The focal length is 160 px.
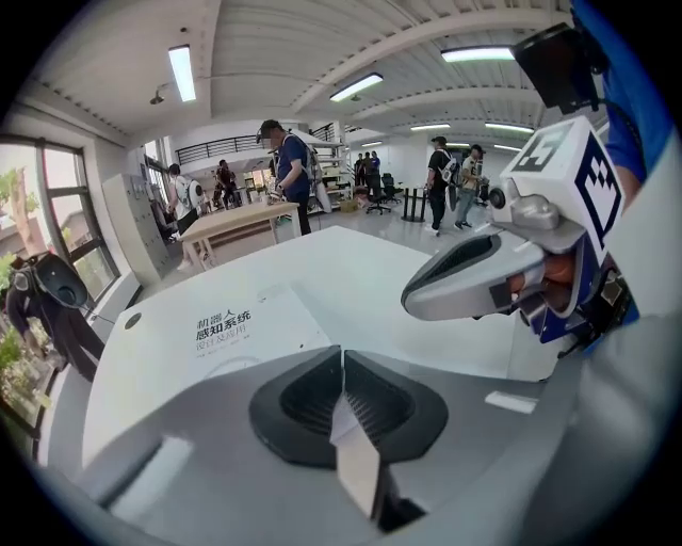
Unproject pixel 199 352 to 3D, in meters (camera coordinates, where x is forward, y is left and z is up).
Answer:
(0.173, 0.204, -0.122)

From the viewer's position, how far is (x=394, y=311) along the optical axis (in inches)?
9.66

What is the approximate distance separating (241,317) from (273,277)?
12.9cm

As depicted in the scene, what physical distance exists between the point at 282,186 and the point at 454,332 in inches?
68.14

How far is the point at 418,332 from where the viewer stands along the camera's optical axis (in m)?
0.208

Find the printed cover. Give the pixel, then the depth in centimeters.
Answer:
[229, 328], 21.3 centimeters

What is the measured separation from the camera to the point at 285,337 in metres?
0.204

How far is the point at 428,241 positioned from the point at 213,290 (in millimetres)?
2890

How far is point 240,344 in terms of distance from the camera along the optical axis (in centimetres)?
18.9

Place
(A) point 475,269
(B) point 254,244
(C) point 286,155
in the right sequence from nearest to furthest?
(A) point 475,269 → (C) point 286,155 → (B) point 254,244

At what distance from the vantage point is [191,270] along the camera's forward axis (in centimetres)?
214.3

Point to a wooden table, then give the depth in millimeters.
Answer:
[241, 219], 1137 millimeters

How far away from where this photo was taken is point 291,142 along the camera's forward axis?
1341 millimetres

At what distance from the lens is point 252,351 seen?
183mm

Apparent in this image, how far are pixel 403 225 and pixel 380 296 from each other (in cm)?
332.4

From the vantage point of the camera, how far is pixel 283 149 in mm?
1383

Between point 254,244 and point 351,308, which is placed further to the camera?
point 254,244

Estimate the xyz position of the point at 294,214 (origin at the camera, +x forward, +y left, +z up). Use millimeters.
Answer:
(1415, 419, 508)

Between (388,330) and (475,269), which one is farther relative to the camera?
(388,330)
